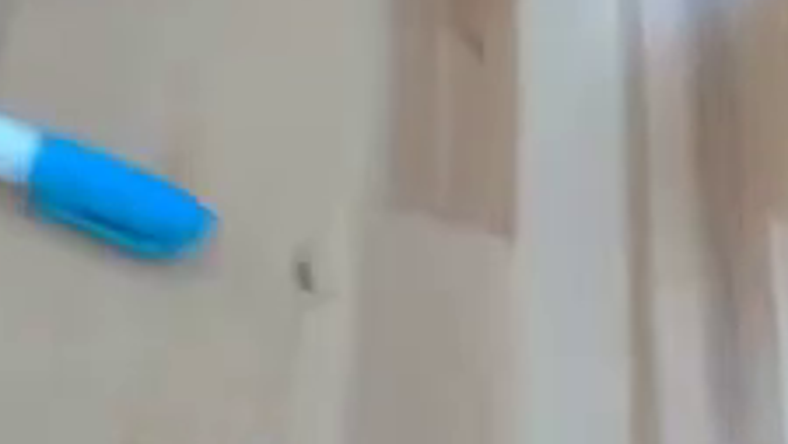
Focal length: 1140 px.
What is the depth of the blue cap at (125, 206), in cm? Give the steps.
True size ≈ 3.6 cm
Edge pixels: (33, 166), (200, 239)
Size in pixels = sqrt((200 - 33)^2 + (239 - 166)^2) = 182 px
Depth = focal length * true size / size in pixels = 1140 * 3.6 / 182 = 22.5 cm
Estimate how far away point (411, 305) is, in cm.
26.6
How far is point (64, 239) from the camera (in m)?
0.231
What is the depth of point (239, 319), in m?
0.243
